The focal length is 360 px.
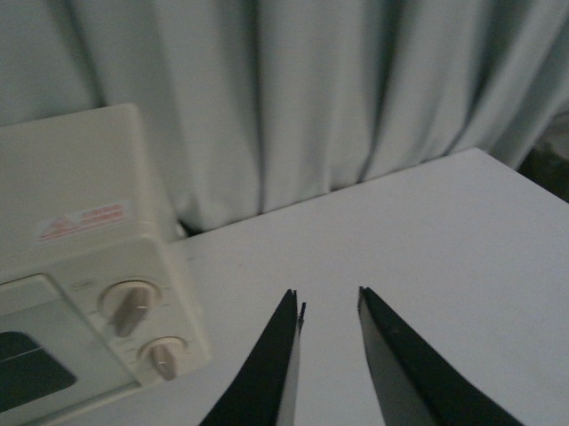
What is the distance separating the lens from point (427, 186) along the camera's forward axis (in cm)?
54.4

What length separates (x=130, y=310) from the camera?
0.221 metres

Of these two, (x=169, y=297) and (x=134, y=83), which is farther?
(x=134, y=83)

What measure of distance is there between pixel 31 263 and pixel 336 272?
31.8cm

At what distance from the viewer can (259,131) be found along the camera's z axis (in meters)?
0.419

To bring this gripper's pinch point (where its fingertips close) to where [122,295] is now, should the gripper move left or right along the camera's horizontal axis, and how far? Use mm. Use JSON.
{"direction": "left", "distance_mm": 111}

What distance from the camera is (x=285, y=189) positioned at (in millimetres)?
493

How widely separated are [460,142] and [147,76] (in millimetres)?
492

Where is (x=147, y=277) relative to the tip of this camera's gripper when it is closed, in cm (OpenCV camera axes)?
(-9.6, 1.6, 12.5)

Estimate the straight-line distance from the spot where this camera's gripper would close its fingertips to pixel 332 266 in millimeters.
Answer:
345

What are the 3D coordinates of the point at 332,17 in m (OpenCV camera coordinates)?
(0.048, -0.199, 0.349)

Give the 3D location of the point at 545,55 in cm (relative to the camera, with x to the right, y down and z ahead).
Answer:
(38.8, -24.2, 52.3)

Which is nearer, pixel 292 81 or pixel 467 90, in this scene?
pixel 292 81

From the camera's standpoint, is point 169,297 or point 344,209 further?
point 344,209

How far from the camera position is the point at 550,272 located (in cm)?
42.2

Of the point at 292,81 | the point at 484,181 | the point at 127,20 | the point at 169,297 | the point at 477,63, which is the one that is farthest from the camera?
the point at 484,181

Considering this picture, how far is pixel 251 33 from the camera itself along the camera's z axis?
1.132 feet

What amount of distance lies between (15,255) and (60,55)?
192 millimetres

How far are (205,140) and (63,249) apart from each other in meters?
0.224

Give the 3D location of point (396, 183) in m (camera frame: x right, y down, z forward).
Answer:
(0.174, -0.053, 0.554)

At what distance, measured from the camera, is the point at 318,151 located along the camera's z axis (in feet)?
1.518

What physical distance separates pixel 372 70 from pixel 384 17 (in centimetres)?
5.8

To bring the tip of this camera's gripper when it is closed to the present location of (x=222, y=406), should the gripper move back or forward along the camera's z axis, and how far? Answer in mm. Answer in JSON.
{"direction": "back", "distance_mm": 39}

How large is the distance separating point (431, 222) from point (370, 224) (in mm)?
86

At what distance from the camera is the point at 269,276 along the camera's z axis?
17.02 inches

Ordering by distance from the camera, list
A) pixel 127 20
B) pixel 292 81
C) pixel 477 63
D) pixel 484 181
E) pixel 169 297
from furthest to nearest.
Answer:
pixel 484 181, pixel 477 63, pixel 292 81, pixel 127 20, pixel 169 297

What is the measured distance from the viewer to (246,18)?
33.4 cm
